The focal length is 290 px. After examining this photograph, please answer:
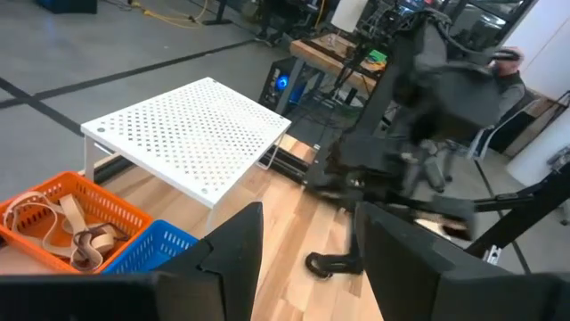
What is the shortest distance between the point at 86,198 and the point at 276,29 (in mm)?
4697

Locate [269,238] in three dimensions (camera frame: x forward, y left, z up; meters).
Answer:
(0.544, 0.033, -0.142)

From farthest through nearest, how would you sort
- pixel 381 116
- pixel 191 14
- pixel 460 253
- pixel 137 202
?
pixel 191 14 → pixel 381 116 → pixel 137 202 → pixel 460 253

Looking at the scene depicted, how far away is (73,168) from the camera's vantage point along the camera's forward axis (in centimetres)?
155.5

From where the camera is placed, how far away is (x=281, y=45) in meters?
4.71

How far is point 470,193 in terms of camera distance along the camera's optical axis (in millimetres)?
3108

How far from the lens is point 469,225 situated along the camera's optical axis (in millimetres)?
269

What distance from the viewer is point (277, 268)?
0.50 meters

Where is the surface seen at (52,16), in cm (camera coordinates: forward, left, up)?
(281.8, 231.0, 144.8)

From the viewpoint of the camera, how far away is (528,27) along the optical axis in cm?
361.4

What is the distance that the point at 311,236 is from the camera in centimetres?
58.9

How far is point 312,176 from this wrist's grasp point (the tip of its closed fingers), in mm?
602

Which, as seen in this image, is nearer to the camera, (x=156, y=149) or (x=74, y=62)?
(x=156, y=149)

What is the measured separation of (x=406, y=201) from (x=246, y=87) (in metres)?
3.05

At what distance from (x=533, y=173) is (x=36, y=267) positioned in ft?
16.18

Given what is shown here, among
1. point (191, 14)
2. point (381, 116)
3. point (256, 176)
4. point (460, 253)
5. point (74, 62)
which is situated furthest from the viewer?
point (191, 14)

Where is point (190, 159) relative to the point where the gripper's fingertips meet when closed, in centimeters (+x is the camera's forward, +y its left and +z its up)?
(31.3, 15.2, 2.5)

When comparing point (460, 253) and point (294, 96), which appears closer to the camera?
point (460, 253)

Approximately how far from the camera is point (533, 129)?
424.7cm

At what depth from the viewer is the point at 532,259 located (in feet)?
8.35

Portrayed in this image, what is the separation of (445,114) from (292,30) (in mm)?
4562

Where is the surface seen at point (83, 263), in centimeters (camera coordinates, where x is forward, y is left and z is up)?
(35.1, 25.1, -12.3)

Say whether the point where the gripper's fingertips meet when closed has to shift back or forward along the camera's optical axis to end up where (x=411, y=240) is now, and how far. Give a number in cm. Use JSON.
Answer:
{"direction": "back", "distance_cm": 3.6}

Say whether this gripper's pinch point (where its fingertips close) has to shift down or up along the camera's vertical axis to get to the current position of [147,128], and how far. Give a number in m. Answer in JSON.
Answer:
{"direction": "up", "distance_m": 0.072}

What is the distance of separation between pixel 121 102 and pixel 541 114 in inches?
209.94

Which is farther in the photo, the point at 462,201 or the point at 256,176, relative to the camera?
the point at 256,176

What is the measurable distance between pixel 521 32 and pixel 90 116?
485.9 centimetres
